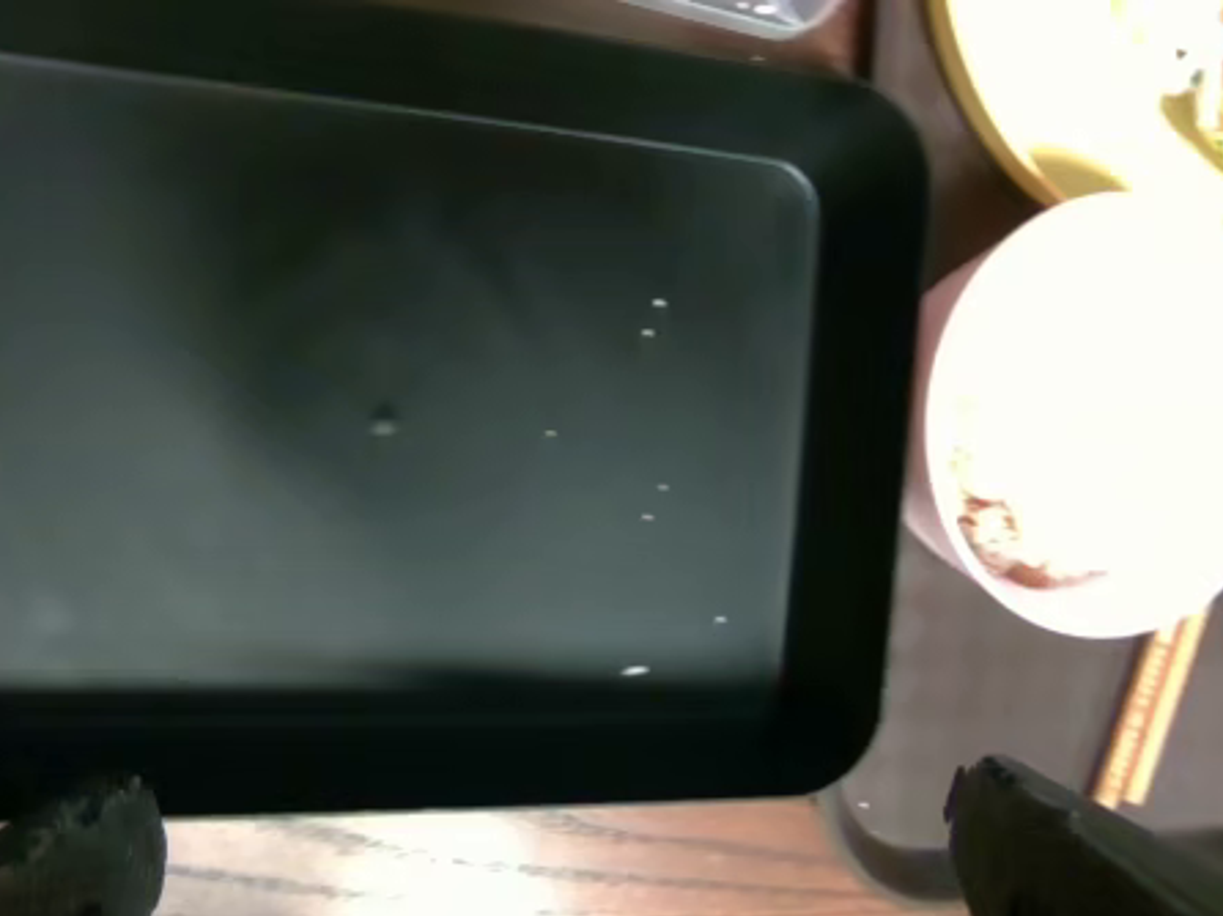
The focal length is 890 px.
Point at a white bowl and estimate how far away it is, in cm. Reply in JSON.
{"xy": [1109, 368], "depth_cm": 27.3}
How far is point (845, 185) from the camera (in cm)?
25.2
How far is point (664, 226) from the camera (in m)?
0.254
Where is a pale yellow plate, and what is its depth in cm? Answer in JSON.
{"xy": [1043, 64], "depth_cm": 27.2}
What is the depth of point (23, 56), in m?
0.213
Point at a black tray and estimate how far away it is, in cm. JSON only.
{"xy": [215, 420], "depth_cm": 23.2}
